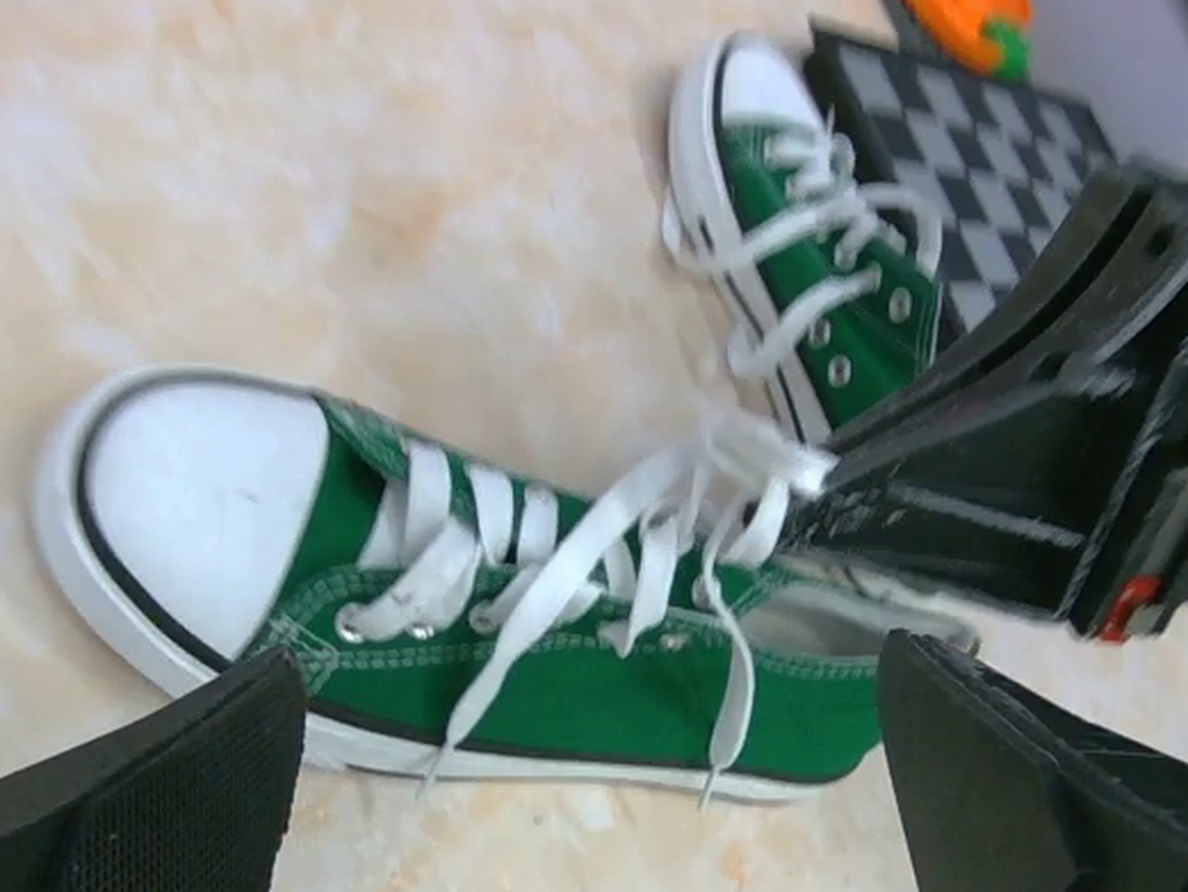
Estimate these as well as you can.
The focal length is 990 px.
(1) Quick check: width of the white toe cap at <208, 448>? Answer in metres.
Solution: approximately 0.049 metres
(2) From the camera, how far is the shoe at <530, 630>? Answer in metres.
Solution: approximately 0.246 metres
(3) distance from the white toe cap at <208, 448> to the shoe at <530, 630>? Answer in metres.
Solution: approximately 0.088 metres
